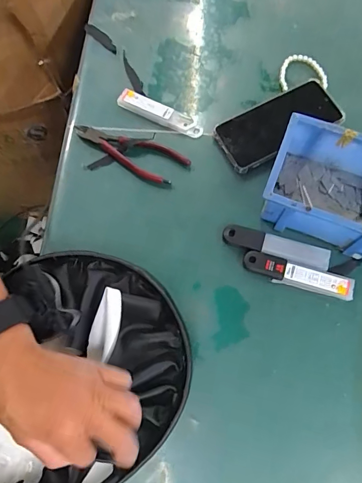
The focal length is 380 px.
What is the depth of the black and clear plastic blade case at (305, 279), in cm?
45.3
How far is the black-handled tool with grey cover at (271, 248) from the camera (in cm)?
46.4
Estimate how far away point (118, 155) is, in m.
0.507
